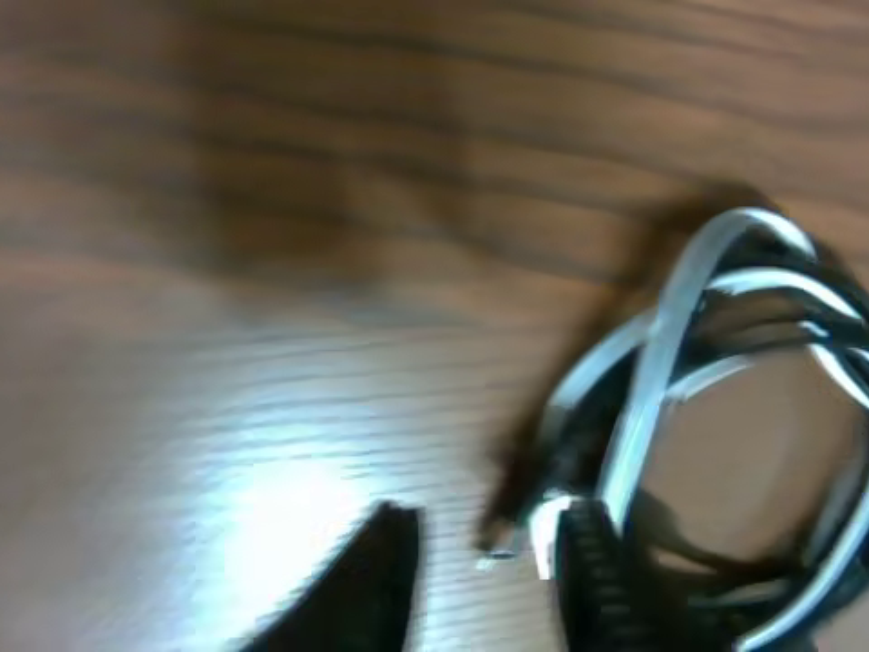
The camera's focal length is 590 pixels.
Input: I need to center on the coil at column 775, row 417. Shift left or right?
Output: right
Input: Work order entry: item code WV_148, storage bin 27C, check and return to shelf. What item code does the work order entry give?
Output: WV_148
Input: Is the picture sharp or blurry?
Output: Blurry
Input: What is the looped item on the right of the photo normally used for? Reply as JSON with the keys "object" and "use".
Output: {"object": "coiled cable", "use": "carrying power or signals between devices"}
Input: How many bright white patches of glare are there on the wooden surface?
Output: One
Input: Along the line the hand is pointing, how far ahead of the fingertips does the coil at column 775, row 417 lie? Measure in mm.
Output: 84
